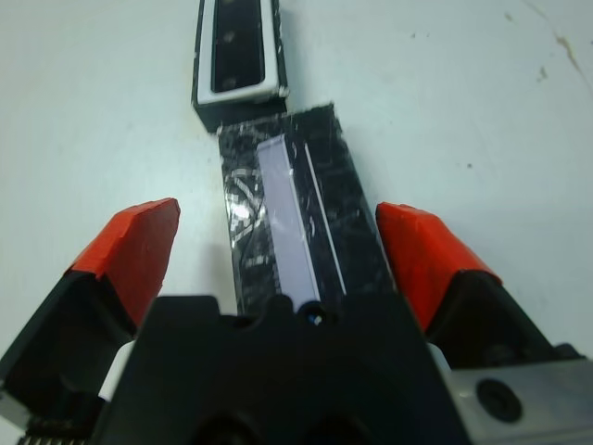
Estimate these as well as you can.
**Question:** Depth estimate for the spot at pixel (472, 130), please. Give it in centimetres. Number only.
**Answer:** 13.7

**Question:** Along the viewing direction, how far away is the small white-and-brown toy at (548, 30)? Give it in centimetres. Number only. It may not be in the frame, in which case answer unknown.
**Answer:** unknown

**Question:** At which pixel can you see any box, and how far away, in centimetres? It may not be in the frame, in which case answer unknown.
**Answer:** (236, 51), 15.1 centimeters

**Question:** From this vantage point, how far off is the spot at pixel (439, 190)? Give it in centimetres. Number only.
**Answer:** 12.9

